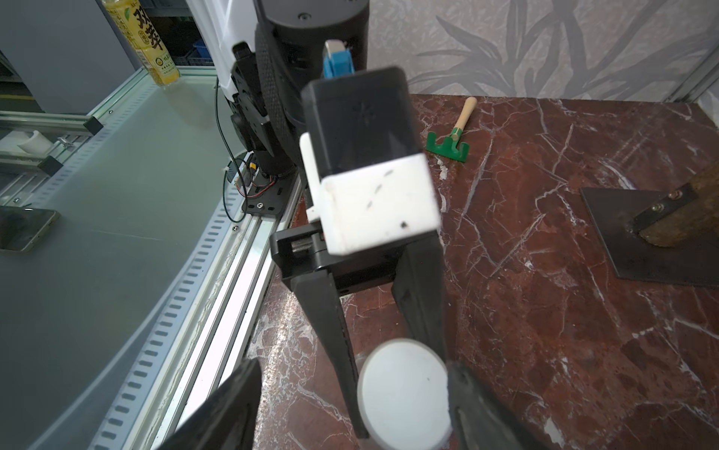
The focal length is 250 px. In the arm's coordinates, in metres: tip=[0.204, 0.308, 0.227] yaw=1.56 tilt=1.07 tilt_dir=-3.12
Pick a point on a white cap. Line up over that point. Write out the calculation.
White cap: at (403, 399)
Going straight down, the gripper lands at: (355, 376)
Gap right in the image ≈ 0.019 m
Gap up in the image ≈ -0.008 m
Image right, in the arm's axes = (cos(yaw), sin(yaw)) = (cos(1.56), sin(1.56)) = (0.011, 1.000)
Image up, in the arm's axes = (-sin(yaw), cos(yaw)) = (-1.000, 0.011)
Move = gap right · image right + gap up · image up = 0.019 · (0.011, 1.000) + (-0.008) · (-1.000, 0.011) = (0.008, 0.019) m
Target = tip + move = (0.204, 0.308) + (0.008, 0.019) = (0.212, 0.327) m
Distance to move = √(0.008² + 0.019²) = 0.021 m
Lined up to begin with (within 0.02 m)? 0.021 ≥ 0.02, so no
